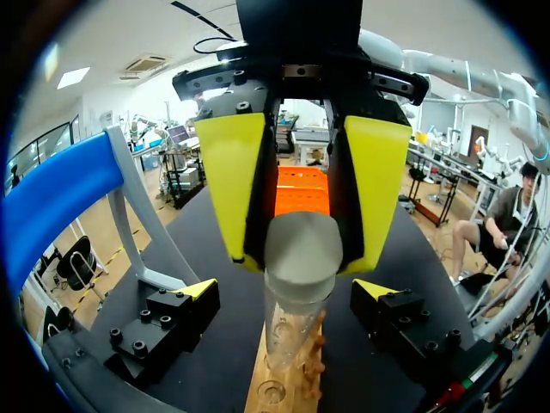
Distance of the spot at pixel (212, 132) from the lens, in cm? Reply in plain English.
The spot at pixel (212, 132) has a depth from the camera of 6.8 centimetres.
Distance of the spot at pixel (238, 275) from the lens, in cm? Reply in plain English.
The spot at pixel (238, 275) has a depth from the camera of 30.0 centimetres.
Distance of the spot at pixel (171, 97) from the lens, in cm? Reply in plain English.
The spot at pixel (171, 97) has a depth from the camera of 366.4 centimetres.
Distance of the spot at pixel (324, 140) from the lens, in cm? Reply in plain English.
The spot at pixel (324, 140) has a depth from the camera of 160.3 centimetres.
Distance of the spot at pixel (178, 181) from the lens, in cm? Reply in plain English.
The spot at pixel (178, 181) has a depth from the camera of 185.1 centimetres.
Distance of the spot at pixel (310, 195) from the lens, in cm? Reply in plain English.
The spot at pixel (310, 195) has a depth from the camera of 40.3 centimetres.
